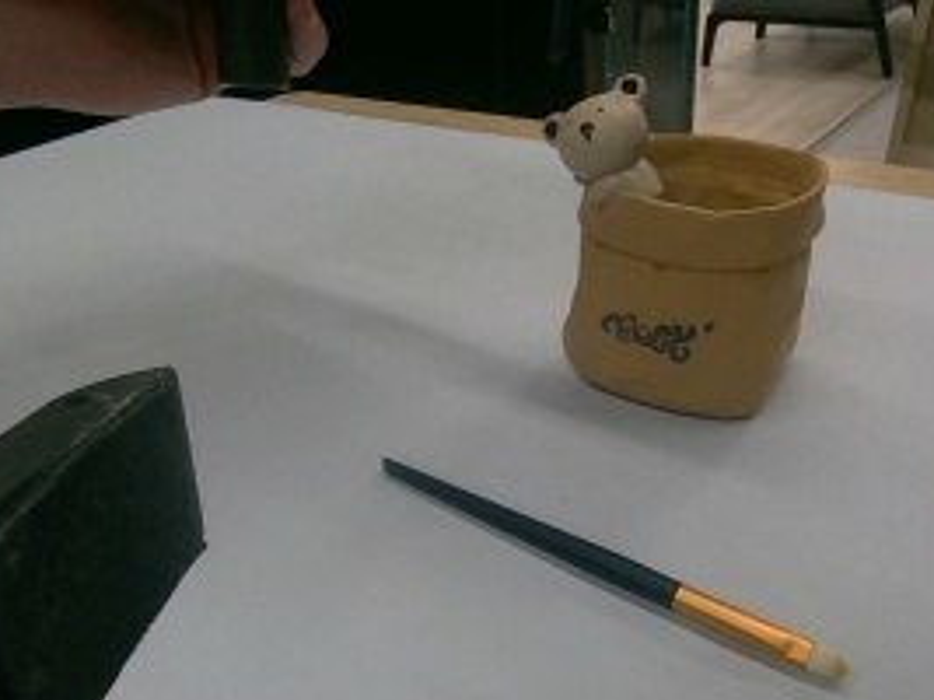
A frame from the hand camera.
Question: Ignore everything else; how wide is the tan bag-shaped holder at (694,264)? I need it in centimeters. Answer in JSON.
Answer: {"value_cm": 7.2}

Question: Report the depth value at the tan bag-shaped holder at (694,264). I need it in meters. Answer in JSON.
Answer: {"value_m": 0.230}

